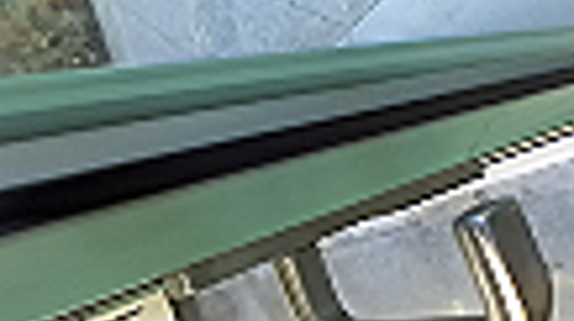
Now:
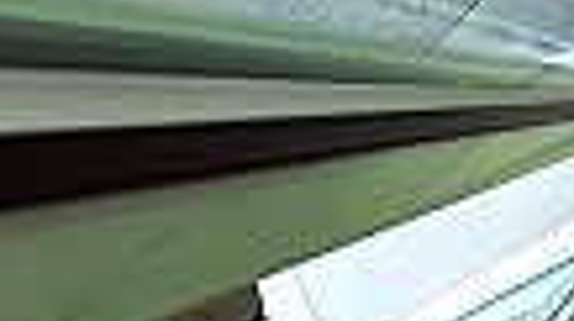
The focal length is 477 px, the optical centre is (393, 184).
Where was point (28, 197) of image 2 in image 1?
on the gripper
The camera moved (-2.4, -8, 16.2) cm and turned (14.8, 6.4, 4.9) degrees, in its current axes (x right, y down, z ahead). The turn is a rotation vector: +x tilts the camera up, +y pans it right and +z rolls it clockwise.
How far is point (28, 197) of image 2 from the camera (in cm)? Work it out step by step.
Match in image 1: it moves with the camera, so can't triangulate
Estimated depth: about 9.1 cm
